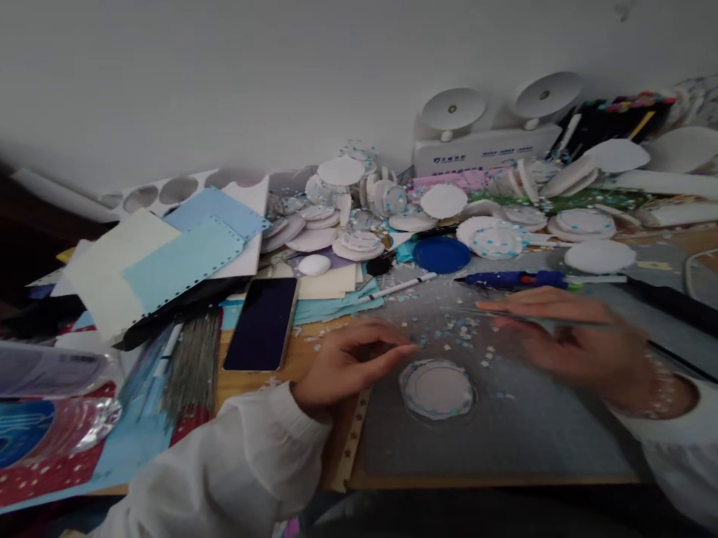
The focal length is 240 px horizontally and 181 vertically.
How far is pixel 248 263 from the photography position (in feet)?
1.115

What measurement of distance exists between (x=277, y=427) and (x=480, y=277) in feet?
0.917

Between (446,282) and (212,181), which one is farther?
(212,181)

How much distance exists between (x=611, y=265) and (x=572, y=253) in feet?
0.131

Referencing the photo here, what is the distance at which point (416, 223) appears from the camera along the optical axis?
1.284 feet

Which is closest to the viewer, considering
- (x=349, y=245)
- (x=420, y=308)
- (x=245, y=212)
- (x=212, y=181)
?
(x=420, y=308)

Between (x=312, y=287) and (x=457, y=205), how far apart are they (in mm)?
272

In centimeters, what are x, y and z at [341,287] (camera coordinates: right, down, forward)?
(-2.5, 3.4, 34.1)

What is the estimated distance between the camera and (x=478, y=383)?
0.799 ft

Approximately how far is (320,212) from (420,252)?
0.644 ft

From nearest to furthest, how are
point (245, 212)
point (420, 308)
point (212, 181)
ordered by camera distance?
point (420, 308)
point (245, 212)
point (212, 181)

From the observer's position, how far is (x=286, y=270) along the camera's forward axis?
381 mm

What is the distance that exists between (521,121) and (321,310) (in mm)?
515

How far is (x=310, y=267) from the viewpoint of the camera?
0.362m

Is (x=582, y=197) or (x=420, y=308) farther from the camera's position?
(x=582, y=197)

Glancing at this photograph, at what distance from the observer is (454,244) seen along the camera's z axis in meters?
0.369

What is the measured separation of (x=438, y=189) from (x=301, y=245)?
23.5cm

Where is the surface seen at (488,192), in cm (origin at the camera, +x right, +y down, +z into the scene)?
(21.9, -17.2, 39.8)

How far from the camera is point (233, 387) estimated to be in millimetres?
281

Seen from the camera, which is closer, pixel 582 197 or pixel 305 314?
pixel 305 314

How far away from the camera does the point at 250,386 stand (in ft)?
0.915

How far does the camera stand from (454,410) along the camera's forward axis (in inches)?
8.98

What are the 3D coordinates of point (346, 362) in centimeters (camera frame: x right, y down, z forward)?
(-1.1, 11.0, 21.2)
